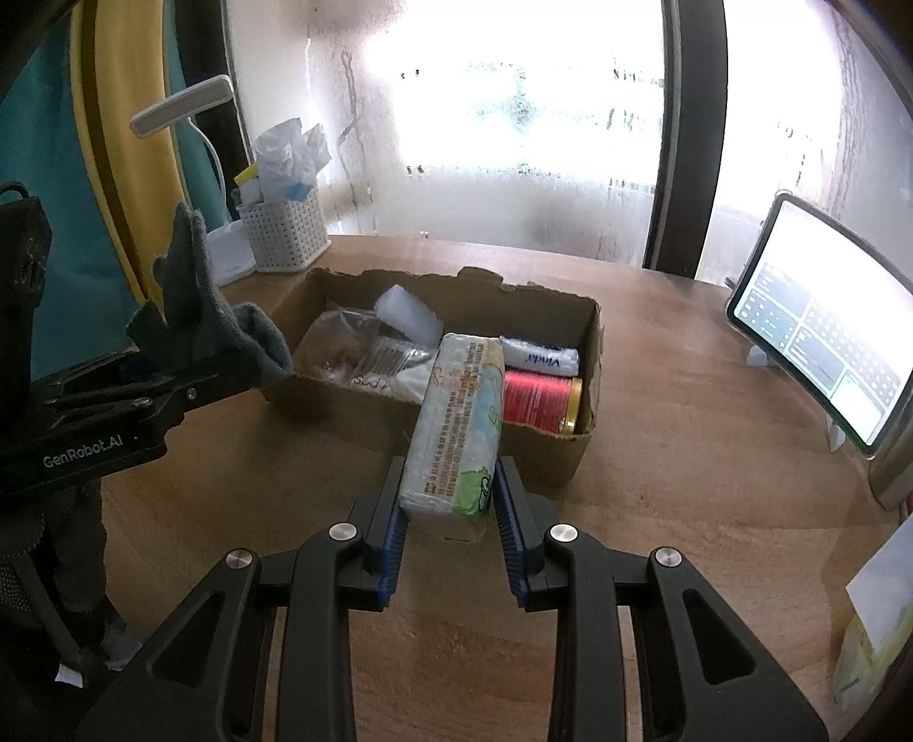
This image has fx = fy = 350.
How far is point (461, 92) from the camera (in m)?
0.365
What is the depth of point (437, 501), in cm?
8.7
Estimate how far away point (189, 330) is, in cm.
13.7
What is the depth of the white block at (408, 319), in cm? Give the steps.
True span ≈ 3.1 cm
Endpoints: (400, 332), (422, 301)
Span in pixels = √((422 − 400)² + (332 − 301)²) = 38 px
Distance from the camera = focal length × true span ÷ span in pixels = 350 × 3.1 ÷ 38 = 28.6 cm
